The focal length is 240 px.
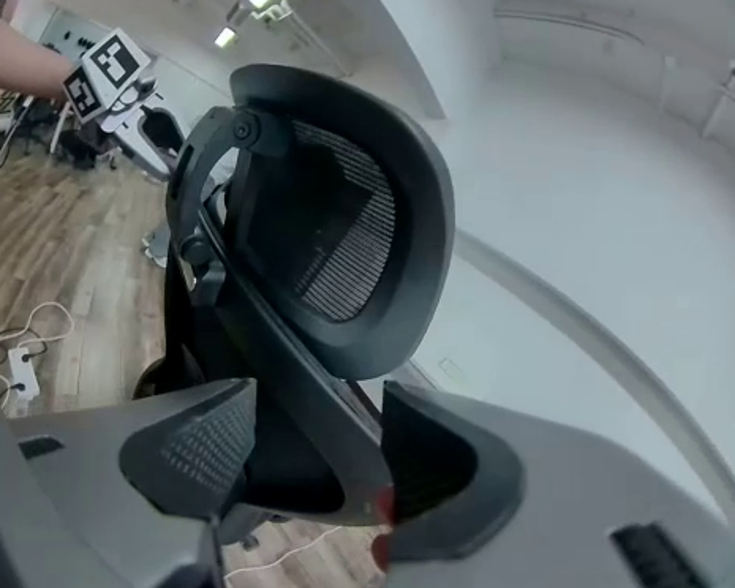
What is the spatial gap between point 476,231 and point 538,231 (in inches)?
15.24

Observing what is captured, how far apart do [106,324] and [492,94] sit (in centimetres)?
310.2

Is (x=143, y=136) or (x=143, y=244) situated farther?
(x=143, y=244)

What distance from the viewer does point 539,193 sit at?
132.7cm

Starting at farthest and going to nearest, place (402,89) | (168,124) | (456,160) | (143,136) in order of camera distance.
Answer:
1. (402,89)
2. (456,160)
3. (168,124)
4. (143,136)

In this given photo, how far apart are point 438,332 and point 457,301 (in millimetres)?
265

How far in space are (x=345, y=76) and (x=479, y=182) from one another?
8.909ft

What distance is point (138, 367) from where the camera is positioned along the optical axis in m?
0.820

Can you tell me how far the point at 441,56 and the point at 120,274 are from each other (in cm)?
263.7

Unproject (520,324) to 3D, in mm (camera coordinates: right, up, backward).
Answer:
(1006, -215, -1488)

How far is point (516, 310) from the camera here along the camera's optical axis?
151.5 centimetres

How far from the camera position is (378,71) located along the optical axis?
228.3 centimetres

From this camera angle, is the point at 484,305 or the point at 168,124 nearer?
the point at 168,124

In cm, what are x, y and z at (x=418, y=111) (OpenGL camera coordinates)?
(47.2, 147.6, -165.3)

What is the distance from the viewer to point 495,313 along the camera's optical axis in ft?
5.183

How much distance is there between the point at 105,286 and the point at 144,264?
0.455 metres

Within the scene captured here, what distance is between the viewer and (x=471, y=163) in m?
1.573

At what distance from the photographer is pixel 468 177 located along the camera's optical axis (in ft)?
5.184

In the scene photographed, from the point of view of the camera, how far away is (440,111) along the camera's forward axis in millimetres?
1480

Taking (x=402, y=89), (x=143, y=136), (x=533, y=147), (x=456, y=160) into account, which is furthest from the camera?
(x=402, y=89)

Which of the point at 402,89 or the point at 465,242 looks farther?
the point at 402,89

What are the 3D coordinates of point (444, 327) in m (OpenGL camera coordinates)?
(0.563, -0.249, -1.743)

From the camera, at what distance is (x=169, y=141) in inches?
8.78
